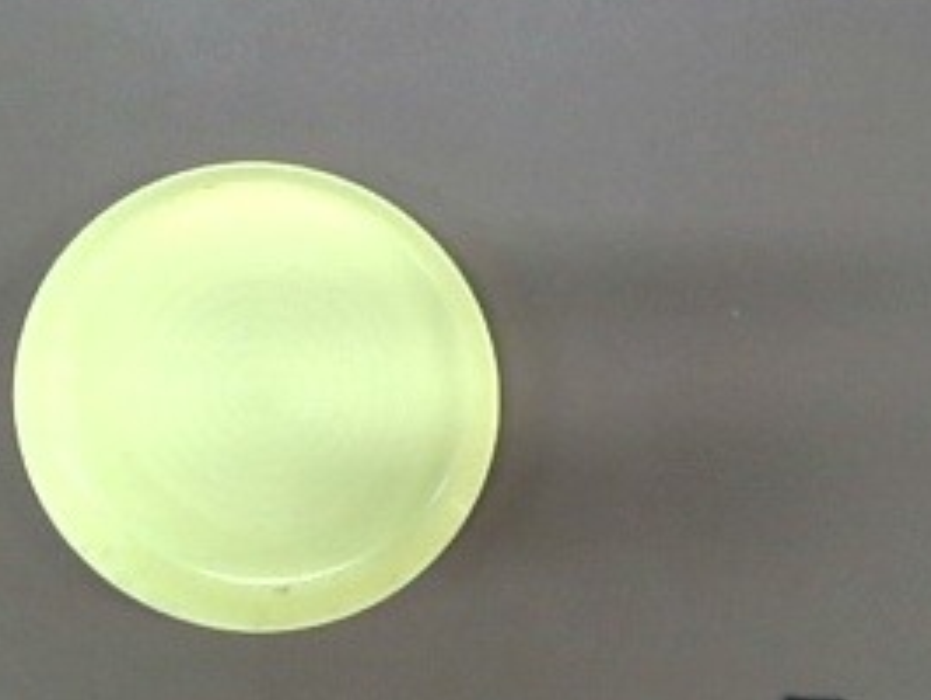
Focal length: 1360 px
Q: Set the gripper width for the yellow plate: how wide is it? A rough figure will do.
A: 19 cm
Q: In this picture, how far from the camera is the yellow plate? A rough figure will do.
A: 54 cm
